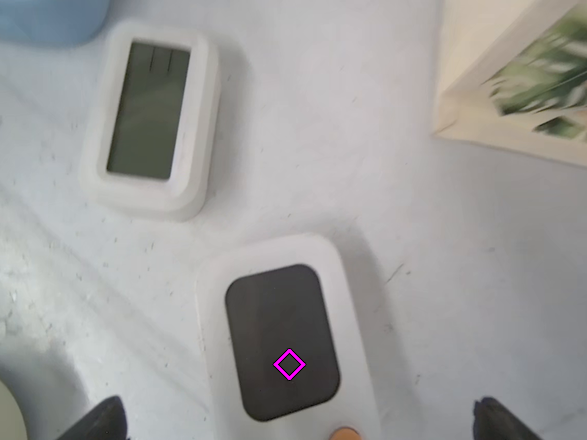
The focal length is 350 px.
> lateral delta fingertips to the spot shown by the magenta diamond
That's 0.6 centimeters left.
